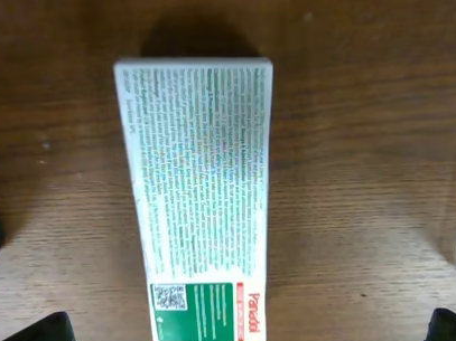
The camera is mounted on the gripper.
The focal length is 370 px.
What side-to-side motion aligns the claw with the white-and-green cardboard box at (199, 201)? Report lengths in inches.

left by 0.8

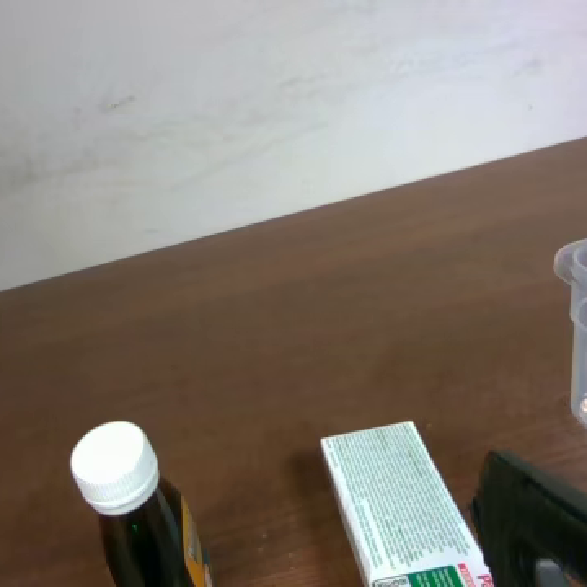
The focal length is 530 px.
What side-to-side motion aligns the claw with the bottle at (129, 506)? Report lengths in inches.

left by 1.2

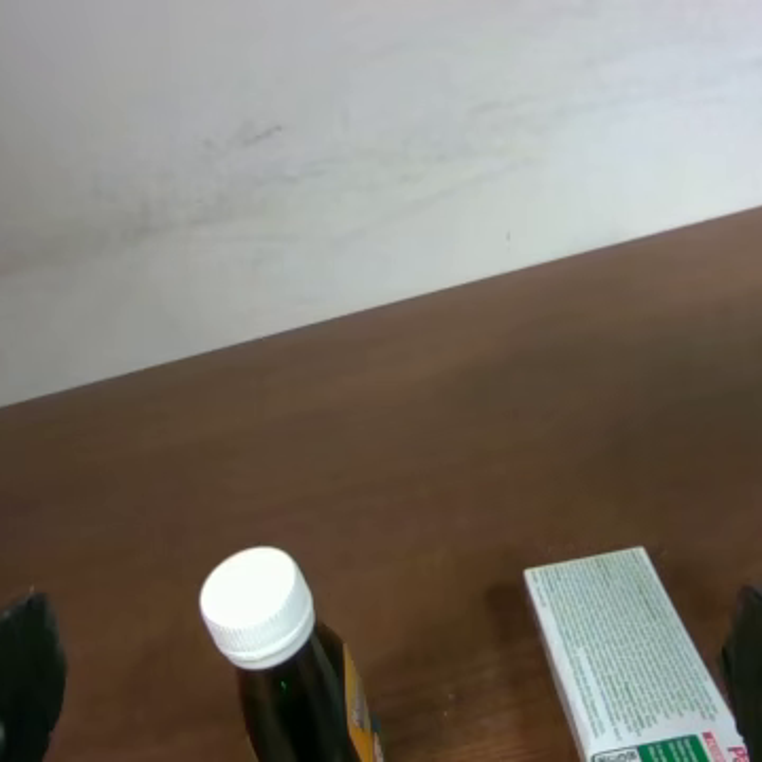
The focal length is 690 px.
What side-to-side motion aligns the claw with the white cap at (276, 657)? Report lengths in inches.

left by 1.2

